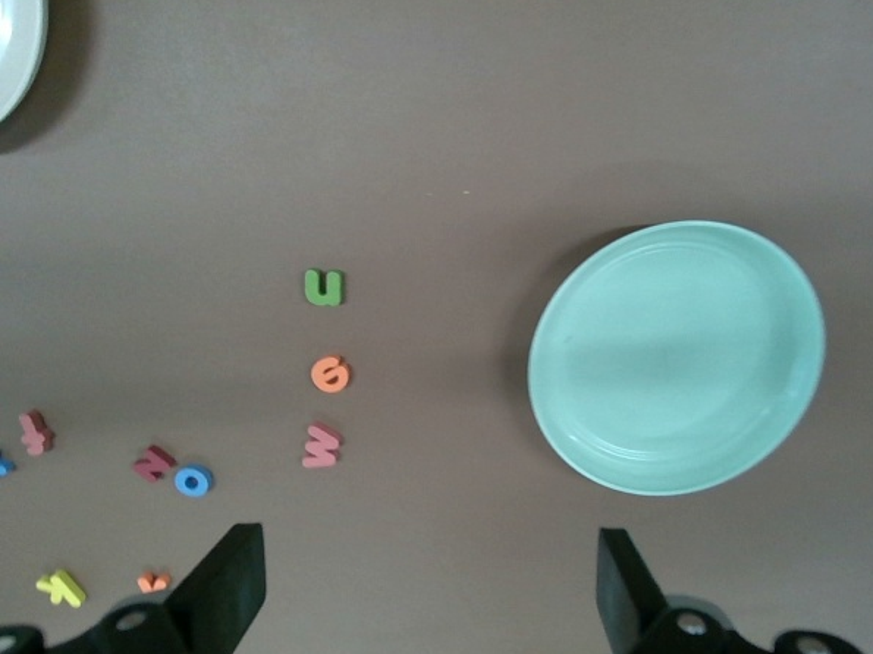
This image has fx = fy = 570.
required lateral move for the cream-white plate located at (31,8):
Left.
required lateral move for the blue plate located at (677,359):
Right.
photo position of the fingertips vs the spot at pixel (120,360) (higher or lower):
Lower.
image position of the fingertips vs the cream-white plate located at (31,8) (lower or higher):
Lower.
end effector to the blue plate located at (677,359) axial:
238 mm.
